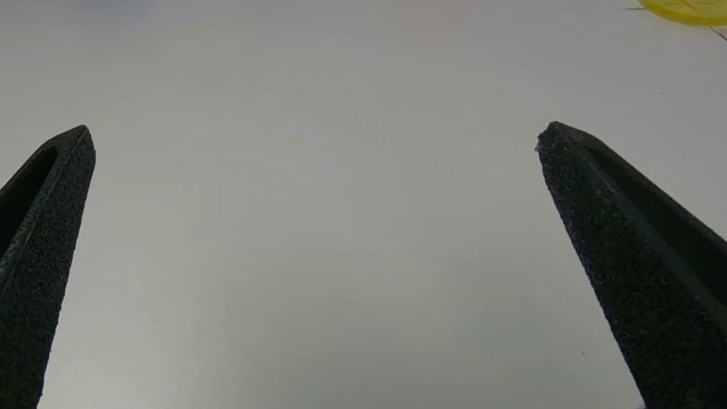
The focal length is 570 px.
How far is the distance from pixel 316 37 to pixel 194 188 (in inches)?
6.93

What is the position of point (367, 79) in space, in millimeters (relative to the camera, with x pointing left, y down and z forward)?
(-2, -84, 377)

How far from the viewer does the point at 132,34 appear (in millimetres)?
402

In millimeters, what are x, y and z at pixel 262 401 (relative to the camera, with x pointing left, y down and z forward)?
(39, 75, 218)

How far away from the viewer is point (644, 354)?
9.4 cm

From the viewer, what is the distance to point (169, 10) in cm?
43.3

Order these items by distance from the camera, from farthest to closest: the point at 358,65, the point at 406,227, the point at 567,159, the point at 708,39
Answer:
the point at 708,39 → the point at 358,65 → the point at 406,227 → the point at 567,159

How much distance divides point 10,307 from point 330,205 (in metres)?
0.220

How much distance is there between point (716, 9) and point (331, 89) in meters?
0.314

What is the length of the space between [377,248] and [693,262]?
18.8cm

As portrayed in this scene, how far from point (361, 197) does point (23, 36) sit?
0.299m

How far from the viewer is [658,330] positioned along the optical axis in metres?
0.090

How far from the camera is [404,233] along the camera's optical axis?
284 mm

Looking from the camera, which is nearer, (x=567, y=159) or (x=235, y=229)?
(x=567, y=159)

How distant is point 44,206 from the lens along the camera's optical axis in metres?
0.087

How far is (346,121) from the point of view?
34.3cm

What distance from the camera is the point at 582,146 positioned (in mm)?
111

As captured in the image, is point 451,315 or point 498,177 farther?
point 498,177

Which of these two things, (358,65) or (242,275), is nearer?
(242,275)

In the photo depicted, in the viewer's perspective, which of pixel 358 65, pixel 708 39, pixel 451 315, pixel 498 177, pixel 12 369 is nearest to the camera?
pixel 12 369

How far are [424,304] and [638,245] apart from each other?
0.547 ft

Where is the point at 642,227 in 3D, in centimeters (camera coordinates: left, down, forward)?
(-4.2, 0.3, 9.4)

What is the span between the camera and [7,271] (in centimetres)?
7.5
